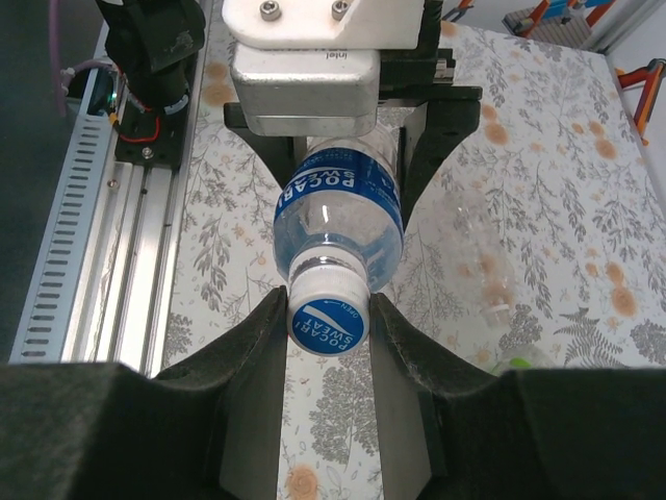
Question: Let me know the depth of the metal rail @ column 114, row 240. Roughly is fine.
Answer: ~17 inches

Question: How far would I have to move to get from the metal rail @ column 114, row 240 to the plain bottle @ column 484, row 260 in a straight line? Roughly is fine.
Answer: ~17 inches

Question: Report the depth value at the bottle cap @ column 326, row 321. Roughly is fine.
Answer: ~5 inches

Question: From the camera's point of view, is the plain bottle @ column 484, row 260 or pixel column 100, row 169 farther away?
Answer: The plain bottle @ column 484, row 260

Question: Verify: pixel column 352, row 271 has smaller depth from the camera than pixel column 292, row 114.
Answer: No

Question: What's the camera's distance to pixel column 582, row 279? Roughly is fine.
Answer: ~22 inches

